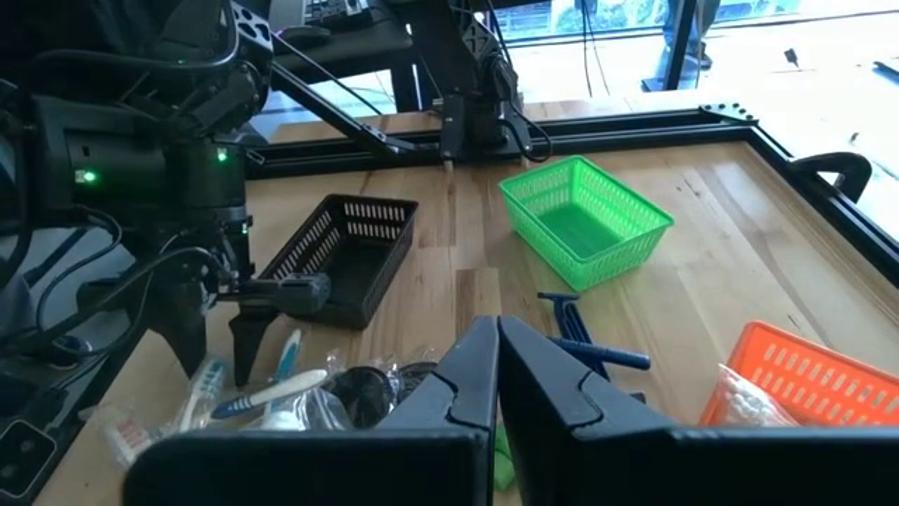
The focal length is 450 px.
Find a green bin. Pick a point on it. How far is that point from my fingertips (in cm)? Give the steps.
Where the fingertips would meet: pixel (502, 328), depth ≈ 10.9 cm
Green bin: pixel (592, 225), depth ≈ 50.7 cm
Forward = object depth - fingertip depth = 50.7 - 10.9 = 39.8 cm
Right of the fingertips ≈ 13.8 cm
Down from the fingertips ≈ -4.7 cm
Total distance = √(forward² + right² + down²) = √(39.8² + 13.8² + (-4.7)²) = 42.4 cm
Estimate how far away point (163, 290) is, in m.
0.321
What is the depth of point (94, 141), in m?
0.281
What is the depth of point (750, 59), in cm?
299.6
